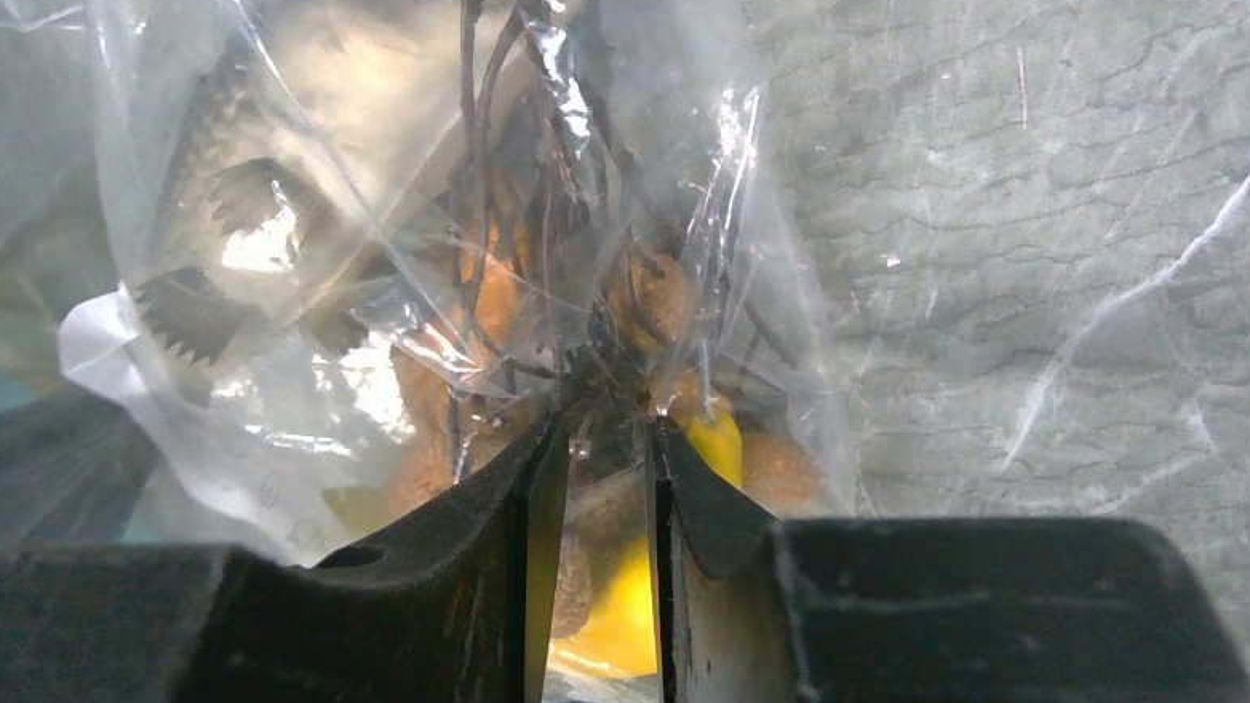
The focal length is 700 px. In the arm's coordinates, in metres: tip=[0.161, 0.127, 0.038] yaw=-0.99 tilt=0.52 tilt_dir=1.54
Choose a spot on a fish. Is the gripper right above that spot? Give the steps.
Fish: at (323, 139)
Going straight down, the gripper lands at: (627, 400)
Gap right in the picture ≈ -0.090 m
Gap up in the picture ≈ 0.045 m
Picture right, in the arm's axes = (cos(yaw), sin(yaw)) = (cos(-0.99), sin(-0.99)) = (0.549, -0.836)
Picture up, in the arm's axes = (-sin(yaw), cos(yaw)) = (0.836, 0.549)
Move = gap right · picture right + gap up · picture up = -0.090 · (0.549, -0.836) + 0.045 · (0.836, 0.549) = (-0.012, 0.100) m
Target = tip + move = (0.161, 0.127) + (-0.012, 0.100) = (0.149, 0.227) m
Distance to move = √((-0.012)² + 0.100²) = 0.101 m
Lined up (within 0.02 m)? 0.101 ≥ 0.02, so no
